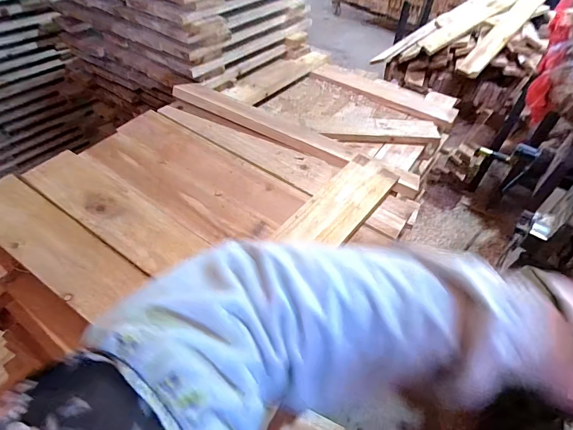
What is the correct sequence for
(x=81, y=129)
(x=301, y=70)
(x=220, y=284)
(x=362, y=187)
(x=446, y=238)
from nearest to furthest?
(x=220, y=284)
(x=362, y=187)
(x=301, y=70)
(x=81, y=129)
(x=446, y=238)

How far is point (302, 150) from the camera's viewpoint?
0.615m

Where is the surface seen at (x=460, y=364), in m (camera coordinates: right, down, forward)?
(0.108, 0.092, 0.211)

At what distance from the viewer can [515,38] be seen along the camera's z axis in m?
1.386

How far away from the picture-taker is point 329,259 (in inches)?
8.80

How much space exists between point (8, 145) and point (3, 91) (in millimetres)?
260

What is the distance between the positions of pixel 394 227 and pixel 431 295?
1.026 ft

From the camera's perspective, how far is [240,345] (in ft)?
0.651

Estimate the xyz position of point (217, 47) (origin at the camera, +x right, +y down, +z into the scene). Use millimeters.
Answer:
(-154, -377, 789)

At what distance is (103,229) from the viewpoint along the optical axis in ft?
1.571

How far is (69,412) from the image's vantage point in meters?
0.143

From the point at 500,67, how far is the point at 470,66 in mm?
242

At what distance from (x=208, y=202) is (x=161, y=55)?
45.4 cm

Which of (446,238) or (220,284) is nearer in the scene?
(220,284)

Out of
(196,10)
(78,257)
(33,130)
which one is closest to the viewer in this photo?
(78,257)

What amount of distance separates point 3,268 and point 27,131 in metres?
0.937

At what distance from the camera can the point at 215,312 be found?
19.3 cm

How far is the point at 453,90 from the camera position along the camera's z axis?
5.100 ft

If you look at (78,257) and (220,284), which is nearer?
(220,284)

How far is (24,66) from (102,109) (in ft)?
0.889

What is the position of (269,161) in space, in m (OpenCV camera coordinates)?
(-0.027, -0.091, 0.595)

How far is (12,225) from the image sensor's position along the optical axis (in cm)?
43.4

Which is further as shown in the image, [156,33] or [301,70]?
[301,70]
